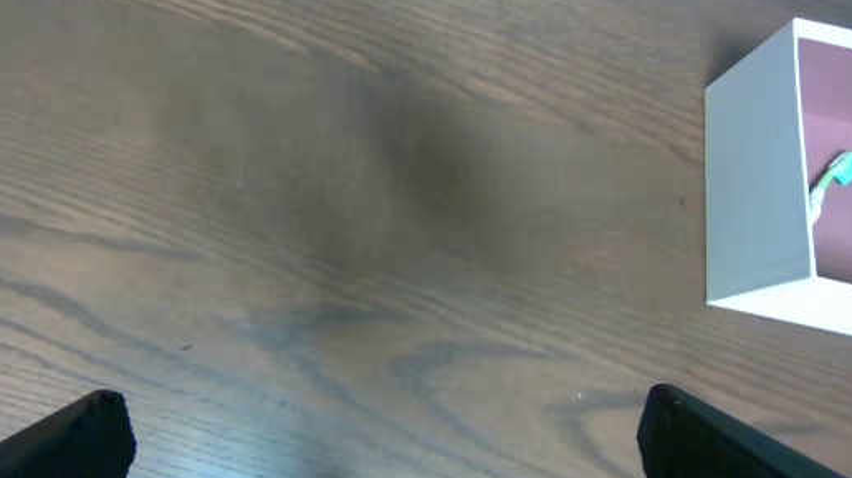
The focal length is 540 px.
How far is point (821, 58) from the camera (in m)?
0.40
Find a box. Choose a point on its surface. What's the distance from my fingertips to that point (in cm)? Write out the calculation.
Where the fingertips would meet: at (369, 416), depth ~ 9.5 cm
Box: at (786, 81), depth ~ 35.7 cm
Forward = object depth - fingertip depth = 35.7 - 9.5 = 26.2 cm
Right of the fingertips ~ 27.8 cm
Down from the fingertips ~ -13.1 cm
Total distance = sqrt(forward**2 + right**2 + down**2) = sqrt(26.2**2 + 27.8**2 + (-13.1)**2) = 40.4 cm
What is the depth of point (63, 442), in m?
0.08
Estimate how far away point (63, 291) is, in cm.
34.8
